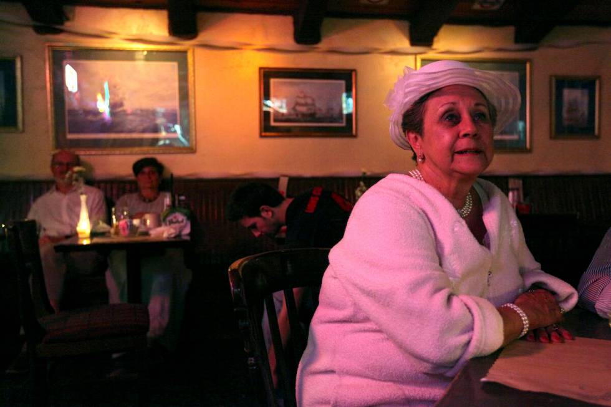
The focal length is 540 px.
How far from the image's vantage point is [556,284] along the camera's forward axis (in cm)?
124

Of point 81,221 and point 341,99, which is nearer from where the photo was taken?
point 81,221

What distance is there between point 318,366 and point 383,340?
0.18 m

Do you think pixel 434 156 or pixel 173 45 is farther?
pixel 173 45

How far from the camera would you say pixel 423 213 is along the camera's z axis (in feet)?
3.66

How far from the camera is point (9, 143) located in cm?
507

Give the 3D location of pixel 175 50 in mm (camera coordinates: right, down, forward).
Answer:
(-1269, -1497, 5234)

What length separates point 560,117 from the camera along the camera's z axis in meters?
5.88

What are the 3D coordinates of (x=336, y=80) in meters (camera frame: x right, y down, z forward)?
(0.32, -1.27, 5.50)

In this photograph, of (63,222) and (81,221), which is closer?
(81,221)

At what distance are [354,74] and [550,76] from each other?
219cm

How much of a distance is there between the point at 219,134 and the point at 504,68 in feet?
10.3

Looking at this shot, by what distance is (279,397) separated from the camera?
200 centimetres

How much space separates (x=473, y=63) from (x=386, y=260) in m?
5.35

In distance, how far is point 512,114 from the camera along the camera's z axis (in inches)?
57.0

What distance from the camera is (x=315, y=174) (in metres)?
5.52

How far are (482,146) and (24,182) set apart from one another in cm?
478

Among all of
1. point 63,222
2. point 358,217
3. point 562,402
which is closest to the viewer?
point 562,402

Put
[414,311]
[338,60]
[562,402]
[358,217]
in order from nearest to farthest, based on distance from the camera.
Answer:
[562,402]
[414,311]
[358,217]
[338,60]

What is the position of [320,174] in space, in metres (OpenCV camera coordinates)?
(0.16, -0.30, 5.52)

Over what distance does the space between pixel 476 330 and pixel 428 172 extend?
19.2 inches

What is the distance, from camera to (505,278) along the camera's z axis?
48.0 inches

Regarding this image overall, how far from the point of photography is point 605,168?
5.96 m
